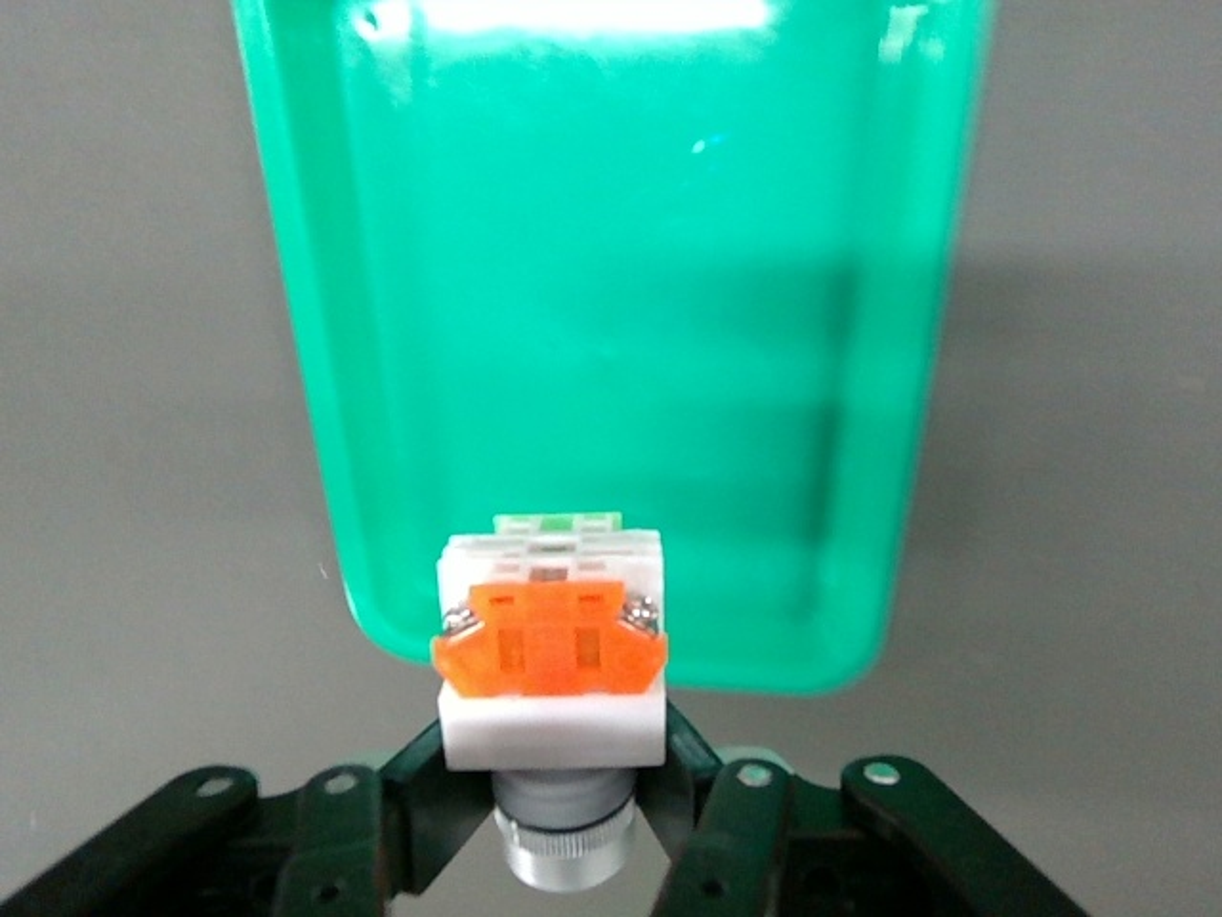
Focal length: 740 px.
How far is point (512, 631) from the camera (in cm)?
11.3
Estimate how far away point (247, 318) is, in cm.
34.8
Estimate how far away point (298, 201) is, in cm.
29.3
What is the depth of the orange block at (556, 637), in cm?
11.6
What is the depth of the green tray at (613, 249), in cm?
30.5
